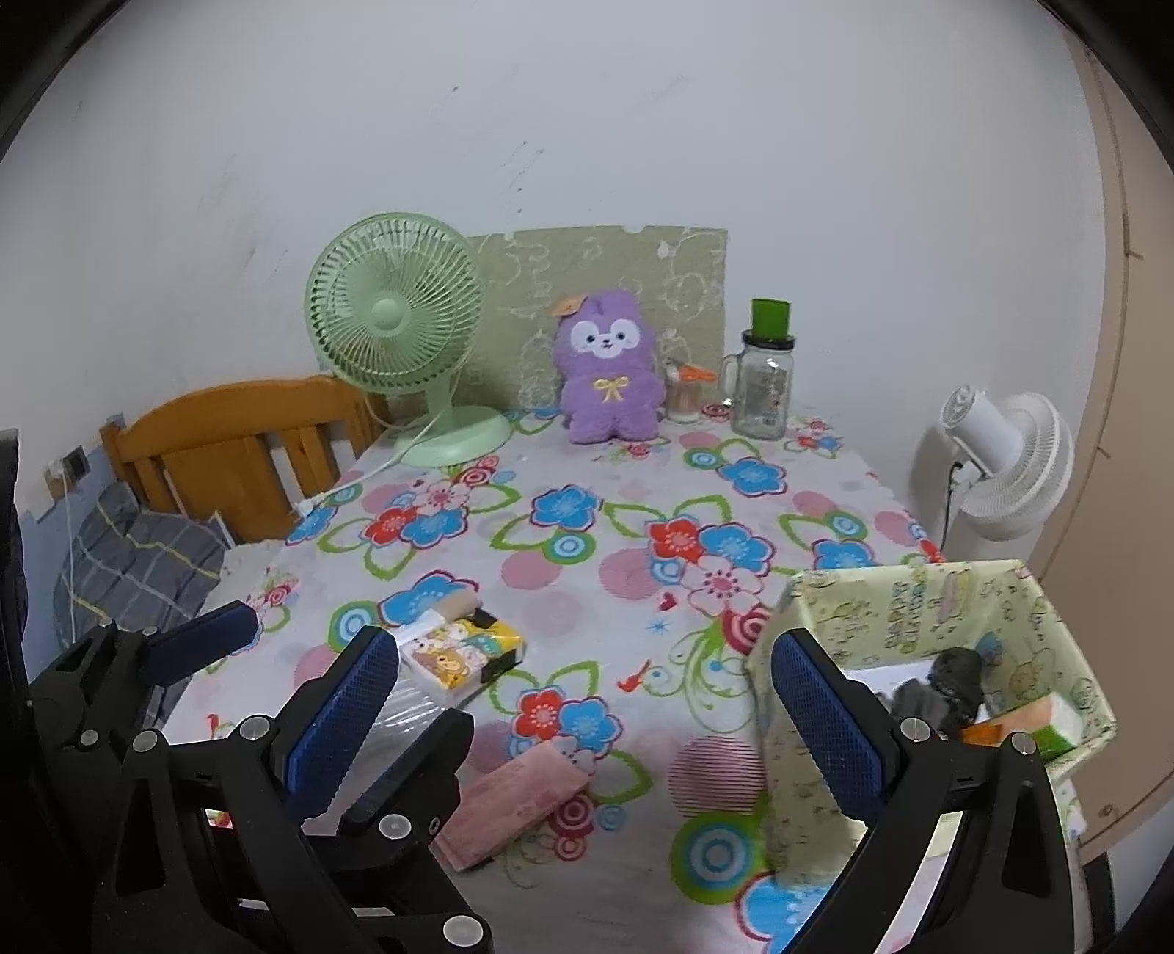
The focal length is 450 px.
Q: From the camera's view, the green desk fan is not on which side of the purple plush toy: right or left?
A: right
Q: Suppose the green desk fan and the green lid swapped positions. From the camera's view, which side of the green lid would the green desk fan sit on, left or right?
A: right
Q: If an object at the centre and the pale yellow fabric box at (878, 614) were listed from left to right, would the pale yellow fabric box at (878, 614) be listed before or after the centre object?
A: after
